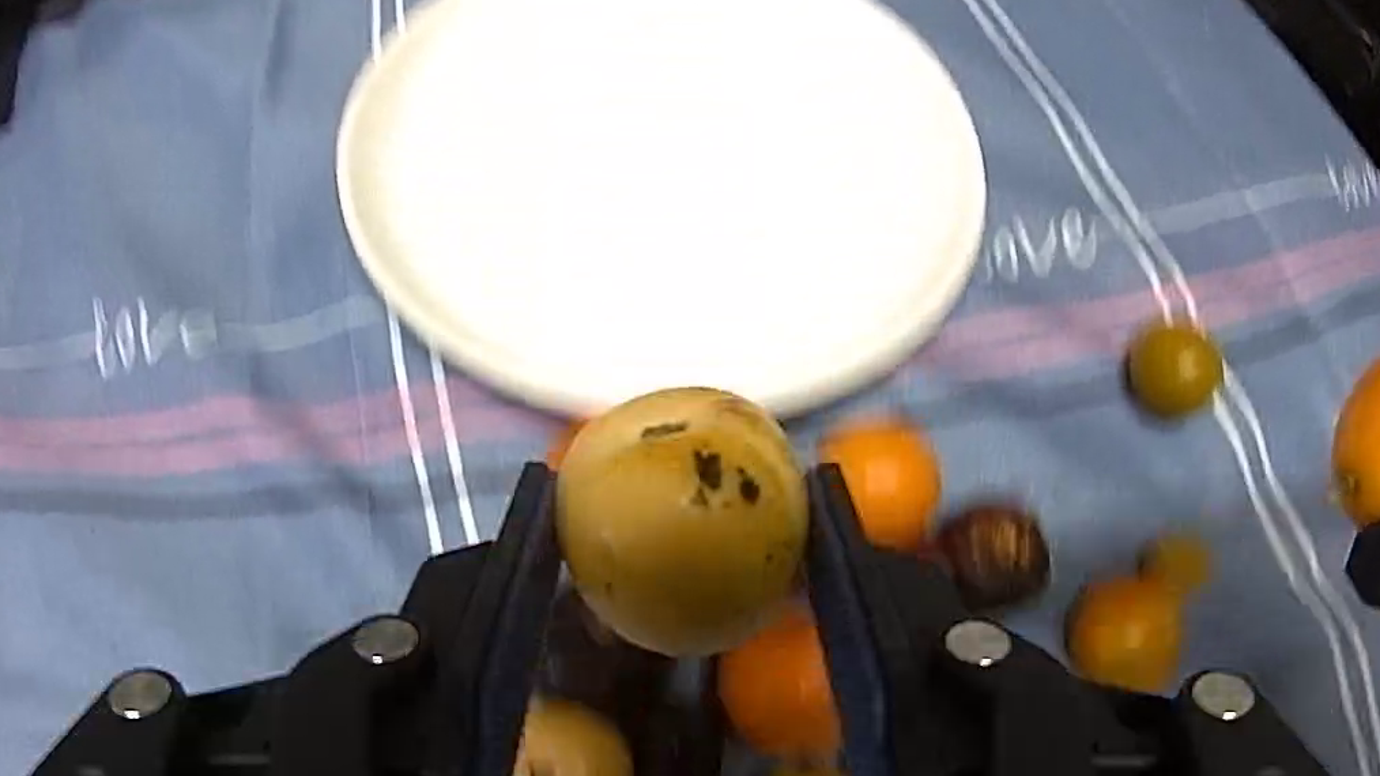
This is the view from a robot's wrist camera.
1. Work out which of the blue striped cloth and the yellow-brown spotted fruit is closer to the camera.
the yellow-brown spotted fruit
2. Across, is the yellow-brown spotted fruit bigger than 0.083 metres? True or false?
false
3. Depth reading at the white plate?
around 0.30 metres
